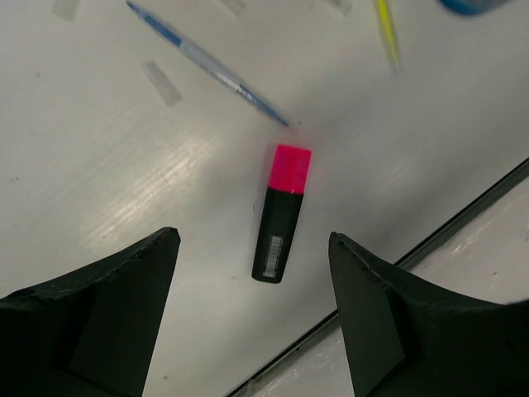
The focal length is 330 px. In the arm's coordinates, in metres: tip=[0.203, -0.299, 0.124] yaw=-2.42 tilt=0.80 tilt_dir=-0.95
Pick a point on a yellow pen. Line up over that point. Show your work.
Yellow pen: at (390, 41)
Spot straight below the gripper: (244, 211)
Offset right in the image ≈ 0.107 m
Offset up in the image ≈ 0.127 m
Image right, in the arm's axes = (cos(yaw), sin(yaw)) = (cos(-2.42), sin(-2.42)) = (-0.751, -0.661)
Image up, in the arm's axes = (-sin(yaw), cos(yaw)) = (0.661, -0.751)
Move = offset right · image right + offset up · image up = 0.107 · (-0.751, -0.661) + 0.127 · (0.661, -0.751) = (0.004, -0.166) m
New position = tip + move = (0.203, -0.299) + (0.004, -0.166) = (0.207, -0.465) m
Length of the move = √(0.004² + (-0.166)²) = 0.166 m
Lined up before moving (within 0.02 m)? 0.166 ≥ 0.02, so no
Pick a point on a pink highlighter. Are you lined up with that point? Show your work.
Pink highlighter: at (285, 190)
Spot straight below the gripper: (244, 211)
Offset right in the image ≈ 0.029 m
Offset up in the image ≈ 0.017 m
Image right, in the arm's axes = (cos(yaw), sin(yaw)) = (cos(-2.42), sin(-2.42)) = (-0.751, -0.661)
Image up, in the arm's axes = (-sin(yaw), cos(yaw)) = (0.661, -0.751)
Move = offset right · image right + offset up · image up = 0.029 · (-0.751, -0.661) + 0.017 · (0.661, -0.751) = (-0.011, -0.032) m
New position = tip + move = (0.203, -0.299) + (-0.011, -0.032) = (0.192, -0.331) m
Length of the move = √((-0.011)² + (-0.032)²) = 0.034 m
Lined up (within 0.02 m)? 0.034 ≥ 0.02, so no
